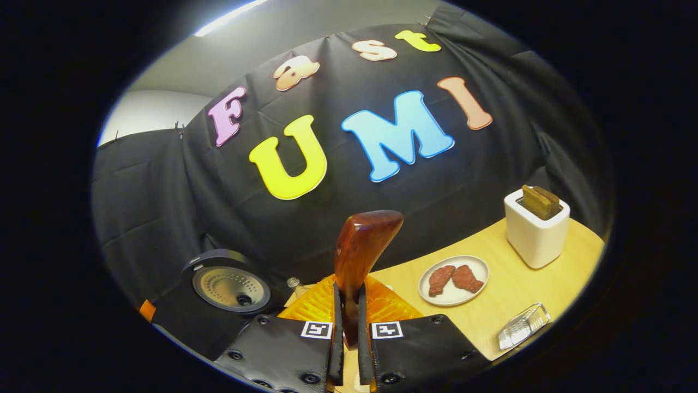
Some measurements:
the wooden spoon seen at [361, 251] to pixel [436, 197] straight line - 64.8 cm
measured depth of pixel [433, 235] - 67.5 cm
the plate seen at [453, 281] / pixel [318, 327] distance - 48.9 cm
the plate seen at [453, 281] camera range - 38.8 cm
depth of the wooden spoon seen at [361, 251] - 8.8 cm
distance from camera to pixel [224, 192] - 69.0 cm
